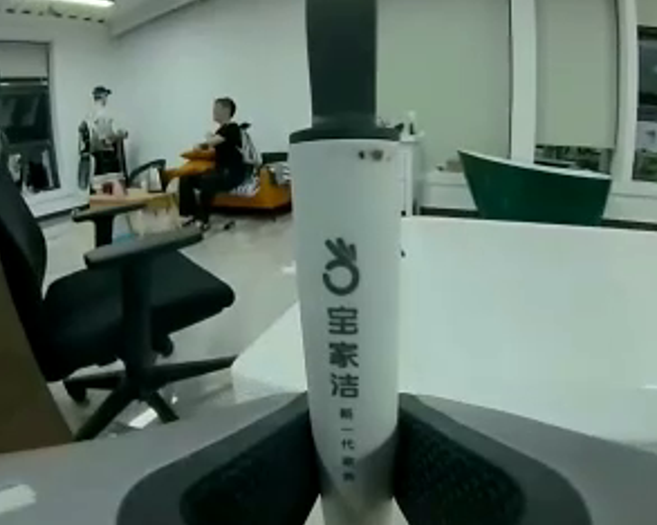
Question: Distance, the point at (x=61, y=160) to the point at (x=503, y=214) (m)? Return JSON.
Answer: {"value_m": 5.28}

Question: Distance of the point at (x=442, y=93) from the lens (m)? Return JSON.
Answer: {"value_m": 2.69}

Question: Give the depth of the point at (x=633, y=43) relative to the camera. Measure in m. Return JSON.
Answer: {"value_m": 1.74}

Question: Hey, which is nearer the camera, the point at (x=61, y=160) or the point at (x=649, y=227)? Return JSON.
Answer: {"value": "point at (x=649, y=227)"}

Question: Depth to the point at (x=460, y=140), please. Measure in m. Return JSON.
Answer: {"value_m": 2.79}

Question: Now find how far the point at (x=460, y=140) is from the point at (x=633, y=43). Measure in m. Return JSON.
Answer: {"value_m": 1.72}

Question: Guess how far the point at (x=503, y=214) is from the lens. Measure in m. Return JSON.
Answer: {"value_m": 2.24}

Question: Distance, the point at (x=442, y=93) to the point at (x=631, y=137) (m)? Return JSON.
Answer: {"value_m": 1.68}

